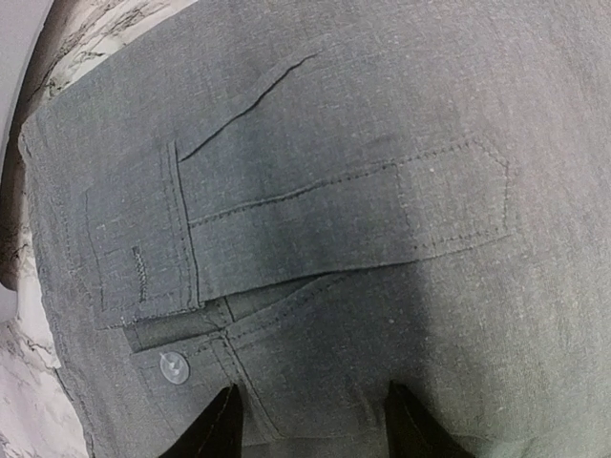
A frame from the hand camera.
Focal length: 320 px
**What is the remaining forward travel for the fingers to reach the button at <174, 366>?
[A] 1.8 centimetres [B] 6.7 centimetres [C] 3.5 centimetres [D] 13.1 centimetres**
A

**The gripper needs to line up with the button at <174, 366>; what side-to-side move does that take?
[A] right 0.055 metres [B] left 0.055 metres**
B

